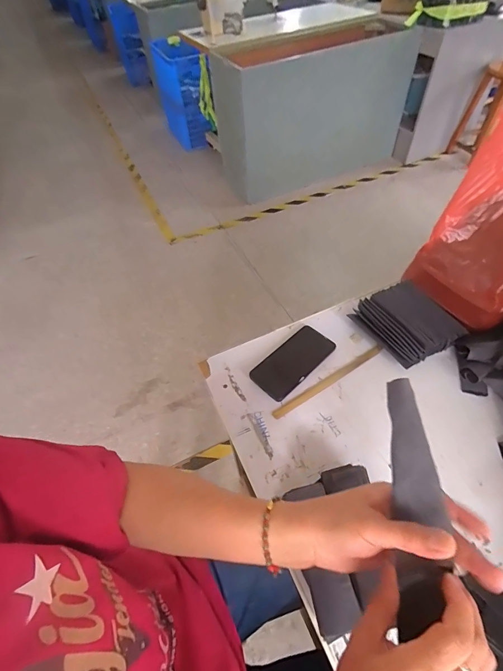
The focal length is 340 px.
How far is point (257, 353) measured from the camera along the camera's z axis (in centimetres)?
65.0

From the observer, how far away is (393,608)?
265 mm

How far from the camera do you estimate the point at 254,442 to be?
554 millimetres

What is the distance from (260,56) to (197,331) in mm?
1762

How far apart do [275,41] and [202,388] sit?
209.7 cm

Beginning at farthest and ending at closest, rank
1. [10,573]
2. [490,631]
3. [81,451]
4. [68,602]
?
[490,631] → [81,451] → [68,602] → [10,573]

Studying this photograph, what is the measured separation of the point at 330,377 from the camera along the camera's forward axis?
0.617 metres

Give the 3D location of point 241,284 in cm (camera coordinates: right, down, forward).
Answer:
(-5.5, -27.0, 181.9)

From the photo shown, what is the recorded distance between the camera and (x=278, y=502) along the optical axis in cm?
32.9

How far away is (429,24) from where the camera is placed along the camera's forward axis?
2.018 m

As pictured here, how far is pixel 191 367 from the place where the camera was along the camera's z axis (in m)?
1.515

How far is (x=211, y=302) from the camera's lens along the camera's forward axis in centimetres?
184.6

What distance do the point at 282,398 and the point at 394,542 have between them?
0.331 meters

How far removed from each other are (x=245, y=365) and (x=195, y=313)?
1.222 m

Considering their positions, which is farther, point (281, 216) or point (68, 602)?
point (281, 216)

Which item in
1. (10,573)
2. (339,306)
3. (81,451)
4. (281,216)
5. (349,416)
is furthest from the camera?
(281,216)

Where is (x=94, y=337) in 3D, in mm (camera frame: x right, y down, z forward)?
(-830, 10, 1800)

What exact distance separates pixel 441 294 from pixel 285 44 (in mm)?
2225

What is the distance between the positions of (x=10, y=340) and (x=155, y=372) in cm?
82.7

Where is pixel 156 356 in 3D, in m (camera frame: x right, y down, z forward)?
(-0.475, 0.104, 1.699)

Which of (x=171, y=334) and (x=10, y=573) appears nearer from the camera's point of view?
(x=10, y=573)

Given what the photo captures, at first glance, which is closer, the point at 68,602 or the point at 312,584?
the point at 68,602

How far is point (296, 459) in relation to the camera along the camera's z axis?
536mm
